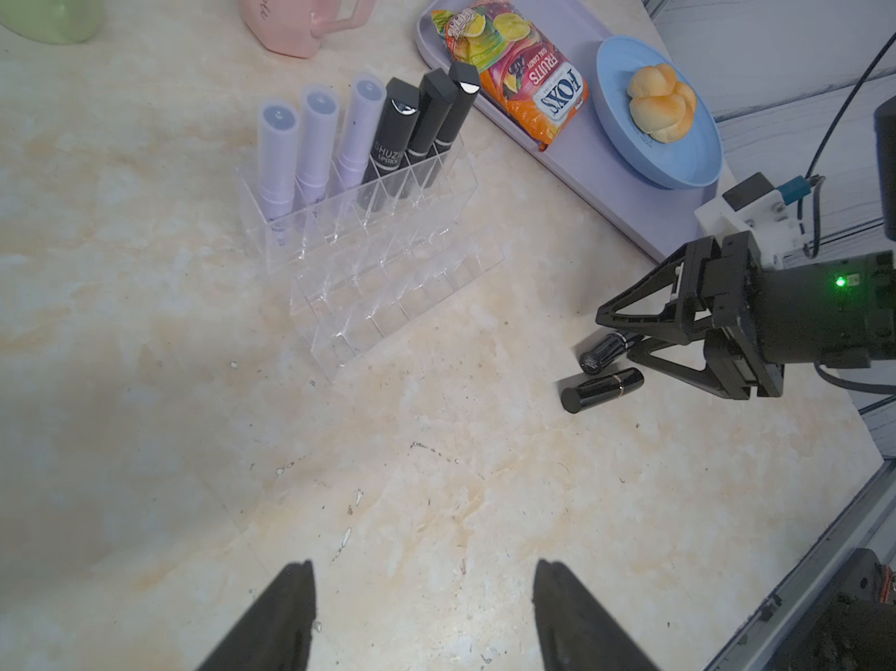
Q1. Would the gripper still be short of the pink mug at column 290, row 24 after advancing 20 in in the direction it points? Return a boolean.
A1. False

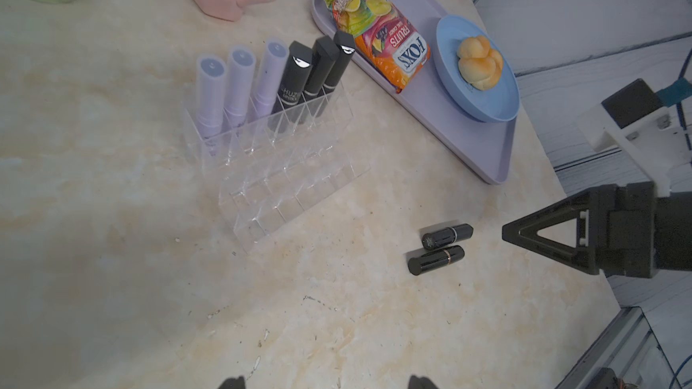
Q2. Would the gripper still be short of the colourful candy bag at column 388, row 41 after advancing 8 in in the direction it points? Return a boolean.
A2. True

